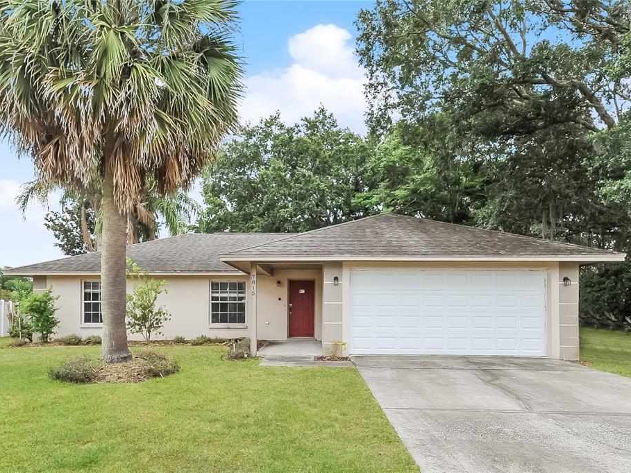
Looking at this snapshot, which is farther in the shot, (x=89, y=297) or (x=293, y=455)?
(x=89, y=297)

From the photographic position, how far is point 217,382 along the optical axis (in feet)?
26.9

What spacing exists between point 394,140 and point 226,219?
10339 millimetres

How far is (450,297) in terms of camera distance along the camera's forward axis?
11.5 m

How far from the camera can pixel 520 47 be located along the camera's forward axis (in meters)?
14.6

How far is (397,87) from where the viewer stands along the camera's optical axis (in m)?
16.3

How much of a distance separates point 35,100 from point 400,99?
1138 centimetres

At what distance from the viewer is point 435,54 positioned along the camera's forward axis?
15.5 meters

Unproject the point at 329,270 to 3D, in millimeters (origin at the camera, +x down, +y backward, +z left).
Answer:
(846, -11458, -345)

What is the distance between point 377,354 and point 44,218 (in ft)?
109

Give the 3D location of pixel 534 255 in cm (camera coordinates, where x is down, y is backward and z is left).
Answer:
(45, -1099, -521)

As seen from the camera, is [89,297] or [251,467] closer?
[251,467]

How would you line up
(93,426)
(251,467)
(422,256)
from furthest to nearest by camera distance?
(422,256) > (93,426) > (251,467)

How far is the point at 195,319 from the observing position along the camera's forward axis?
1527 cm

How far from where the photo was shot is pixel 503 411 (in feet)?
21.4

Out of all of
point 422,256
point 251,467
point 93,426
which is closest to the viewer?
point 251,467

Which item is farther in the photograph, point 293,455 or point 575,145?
point 575,145

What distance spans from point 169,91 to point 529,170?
12.7 metres

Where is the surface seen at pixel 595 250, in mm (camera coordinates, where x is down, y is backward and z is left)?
(342, -11152, -6746)

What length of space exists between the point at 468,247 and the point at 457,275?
74 centimetres

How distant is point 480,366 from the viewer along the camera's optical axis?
32.9 feet

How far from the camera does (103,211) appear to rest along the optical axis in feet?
30.3

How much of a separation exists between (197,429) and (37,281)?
40.6ft
